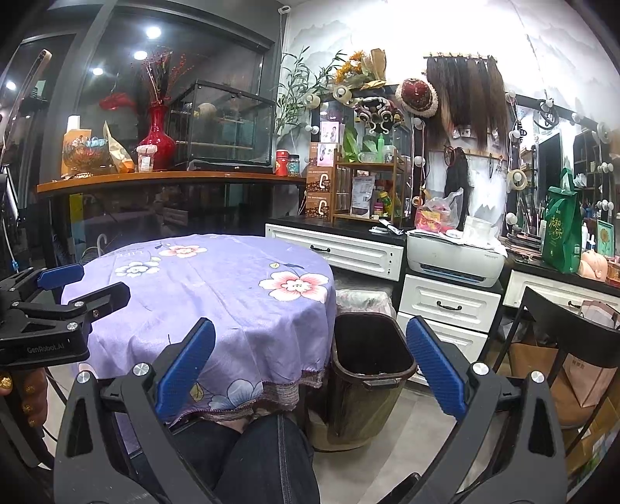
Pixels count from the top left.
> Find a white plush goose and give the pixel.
Not visible
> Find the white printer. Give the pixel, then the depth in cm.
455,258, 76cm
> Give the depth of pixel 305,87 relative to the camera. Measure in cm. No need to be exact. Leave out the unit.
142
